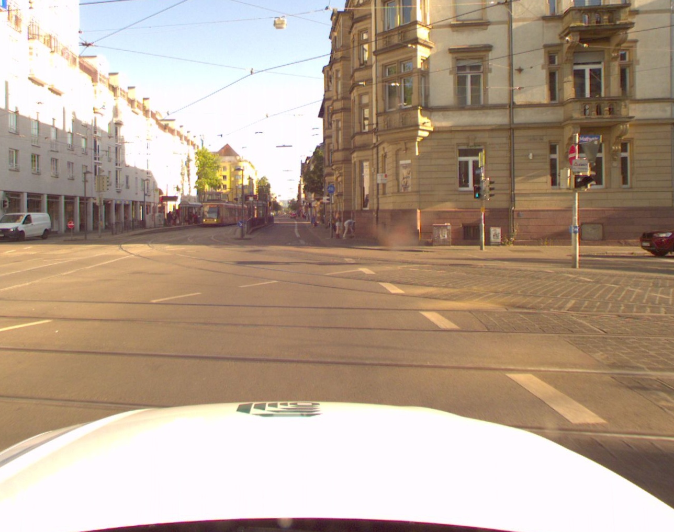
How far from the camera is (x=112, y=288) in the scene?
388 inches

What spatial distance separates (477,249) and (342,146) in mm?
18954

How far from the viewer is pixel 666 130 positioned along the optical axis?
23.7m

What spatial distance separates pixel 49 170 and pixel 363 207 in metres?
27.6

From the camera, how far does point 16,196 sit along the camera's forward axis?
35.1 m

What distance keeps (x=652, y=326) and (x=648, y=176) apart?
19400mm

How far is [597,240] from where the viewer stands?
79.4 ft

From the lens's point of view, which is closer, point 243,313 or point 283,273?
point 243,313

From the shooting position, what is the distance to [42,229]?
32598 mm

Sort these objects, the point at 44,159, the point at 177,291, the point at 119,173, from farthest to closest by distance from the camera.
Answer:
the point at 119,173, the point at 44,159, the point at 177,291

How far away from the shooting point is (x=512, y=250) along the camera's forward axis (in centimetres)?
2271

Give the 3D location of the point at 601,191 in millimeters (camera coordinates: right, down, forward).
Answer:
(11455, -3370, 24003)

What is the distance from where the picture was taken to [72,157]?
44152 millimetres

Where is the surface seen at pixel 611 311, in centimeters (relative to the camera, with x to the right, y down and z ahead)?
(408, 63, 847)

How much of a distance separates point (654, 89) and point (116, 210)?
198 feet

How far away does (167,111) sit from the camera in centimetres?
1746

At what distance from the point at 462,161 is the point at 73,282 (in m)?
23.9

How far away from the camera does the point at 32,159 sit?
3704cm

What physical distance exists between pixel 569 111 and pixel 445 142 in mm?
5318

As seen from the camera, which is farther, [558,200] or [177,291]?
[558,200]

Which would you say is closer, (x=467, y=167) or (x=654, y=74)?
(x=654, y=74)

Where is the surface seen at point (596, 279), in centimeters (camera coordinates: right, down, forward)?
(572, 22, 1245)

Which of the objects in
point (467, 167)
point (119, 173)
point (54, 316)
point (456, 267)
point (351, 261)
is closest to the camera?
point (54, 316)
